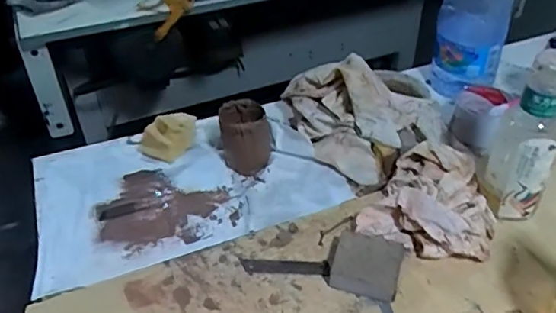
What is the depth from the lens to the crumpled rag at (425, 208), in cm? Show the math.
Opposite edges: (355, 218), (496, 219)
Physical size across the view ≈ 16.5 cm
Size in pixels = √((496 − 355)² + (219 − 218)²) = 141 px
Focal length ≈ 540 px
Distance = focal length × physical size ÷ size in pixels = 540 × 16.5 ÷ 141 = 63.2 cm
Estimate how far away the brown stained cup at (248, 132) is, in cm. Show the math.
Opposite edges: (240, 99), (251, 175)
Physical size across the view ≈ 10.3 cm
Size in pixels = √((251 − 240)² + (175 − 99)²) = 77 px
Distance = focal length × physical size ÷ size in pixels = 540 × 10.3 ÷ 77 = 72.2 cm
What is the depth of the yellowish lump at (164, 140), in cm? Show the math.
Opposite edges: (141, 137), (194, 137)
Physical size across the view ≈ 7.5 cm
Size in pixels = 194 − 141 = 53 px
Distance = focal length × physical size ÷ size in pixels = 540 × 7.5 ÷ 53 = 76.4 cm
